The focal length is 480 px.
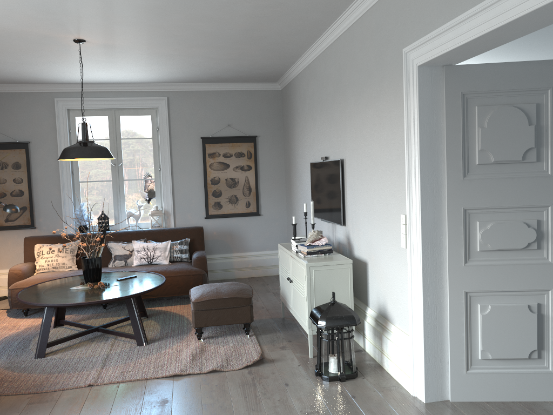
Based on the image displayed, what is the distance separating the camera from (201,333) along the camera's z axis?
165 inches

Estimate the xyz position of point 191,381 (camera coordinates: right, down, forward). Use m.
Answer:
(-0.61, 1.27, 3.43)

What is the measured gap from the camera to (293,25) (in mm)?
4147

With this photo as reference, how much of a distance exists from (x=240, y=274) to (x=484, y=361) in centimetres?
425

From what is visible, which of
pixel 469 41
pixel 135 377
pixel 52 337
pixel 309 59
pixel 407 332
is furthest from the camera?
pixel 309 59

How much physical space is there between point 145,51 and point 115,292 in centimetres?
238

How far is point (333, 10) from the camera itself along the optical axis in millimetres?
3812

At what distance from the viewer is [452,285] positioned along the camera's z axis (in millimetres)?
2941

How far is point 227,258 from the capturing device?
22.3ft

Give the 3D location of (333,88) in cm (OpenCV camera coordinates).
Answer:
(53, -108, 450)

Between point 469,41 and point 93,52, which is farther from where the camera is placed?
point 93,52

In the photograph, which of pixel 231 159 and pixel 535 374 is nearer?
pixel 535 374

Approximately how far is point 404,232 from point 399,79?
0.99 metres

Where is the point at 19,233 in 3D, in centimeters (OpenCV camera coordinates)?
(-338, 38, 629)

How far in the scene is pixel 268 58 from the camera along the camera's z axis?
5.31 metres

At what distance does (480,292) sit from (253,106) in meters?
4.57

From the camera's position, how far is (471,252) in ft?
9.61

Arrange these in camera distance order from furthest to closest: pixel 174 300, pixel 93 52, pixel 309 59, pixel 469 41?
1. pixel 174 300
2. pixel 309 59
3. pixel 93 52
4. pixel 469 41

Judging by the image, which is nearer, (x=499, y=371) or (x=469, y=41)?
(x=469, y=41)

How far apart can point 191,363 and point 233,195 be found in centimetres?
333

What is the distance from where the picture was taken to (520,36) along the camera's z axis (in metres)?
2.28

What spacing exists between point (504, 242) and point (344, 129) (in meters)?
1.81

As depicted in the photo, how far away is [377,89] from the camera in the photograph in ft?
11.4
